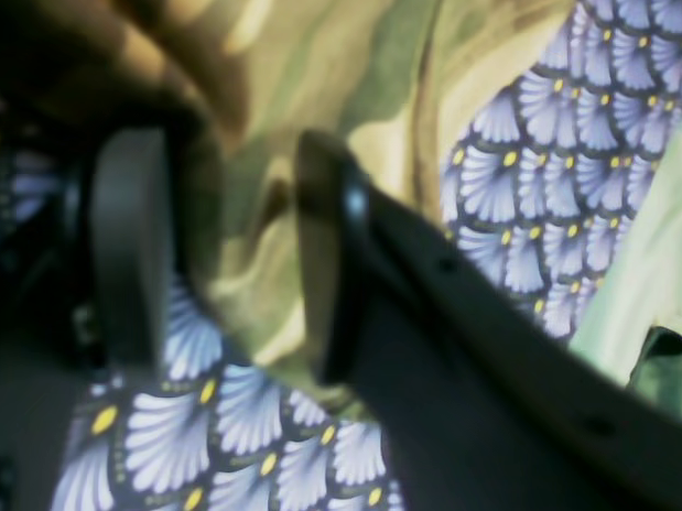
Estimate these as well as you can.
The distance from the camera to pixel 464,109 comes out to 7.2 inches.
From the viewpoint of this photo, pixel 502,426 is 2.6 inches away.
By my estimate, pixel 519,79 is 9.2 inches from the camera.
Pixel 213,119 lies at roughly 4.2 inches from the camera.
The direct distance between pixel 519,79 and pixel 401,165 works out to 3.7 inches.
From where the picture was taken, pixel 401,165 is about 6.4 inches away.
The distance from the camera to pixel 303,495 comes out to 7.5 inches.
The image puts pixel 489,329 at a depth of 2.9 inches.
